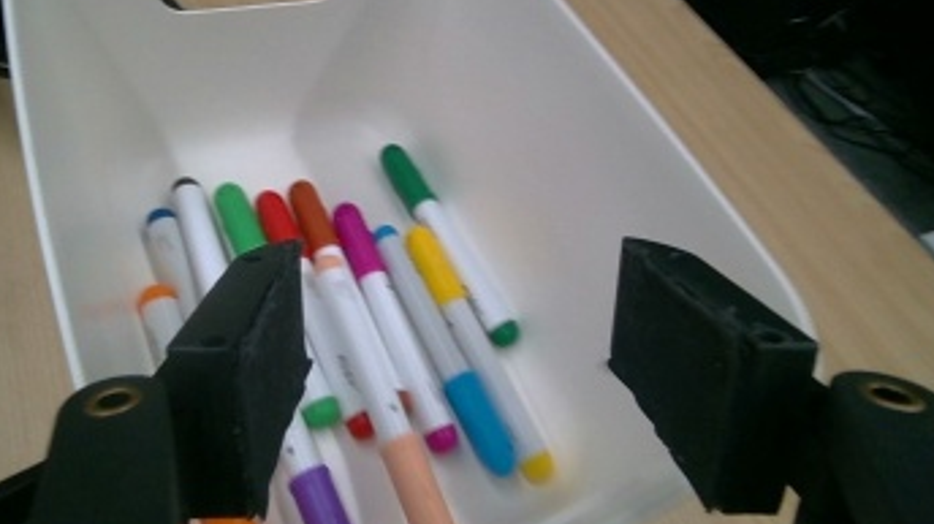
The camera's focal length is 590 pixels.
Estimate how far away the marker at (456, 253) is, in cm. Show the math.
Physical span: about 12.6 cm
Edge pixels: (388, 148), (512, 339)
Span in the image = sqrt((512 - 388)^2 + (339 - 148)^2) = 228 px
Depth = focal length * physical span / span in the image = 590 * 12.6 / 228 = 32.6 cm
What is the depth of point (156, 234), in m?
0.283
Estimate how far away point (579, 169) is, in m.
0.239
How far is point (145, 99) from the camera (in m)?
0.285
